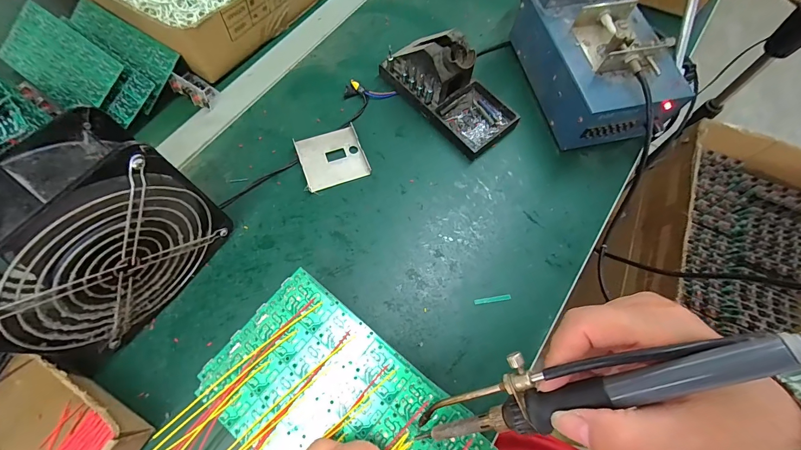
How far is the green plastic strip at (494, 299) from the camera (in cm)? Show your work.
Edges: (473, 302), (511, 296)
True size ≈ 3.6 cm
Size in the image = sqrt((511 - 473)^2 + (302 - 296)^2) = 38 px
Focal length ≈ 350 px
Distance from the camera = focal length * true size / size in the image = 350 * 3.6 / 38 = 33.2 cm
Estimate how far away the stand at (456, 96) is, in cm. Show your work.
Edges: (411, 42), (492, 146)
True size ≈ 14.5 cm
Size in the image = sqrt((492 - 411)^2 + (146 - 42)^2) = 132 px
Distance from the camera = focal length * true size / size in the image = 350 * 14.5 / 132 = 38.4 cm
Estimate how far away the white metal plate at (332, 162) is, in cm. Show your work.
Edges: (301, 168), (362, 149)
True size ≈ 7.0 cm
Size in the image = sqrt((362 - 301)^2 + (168 - 149)^2) = 64 px
Distance from the camera = focal length * true size / size in the image = 350 * 7.0 / 64 = 38.3 cm
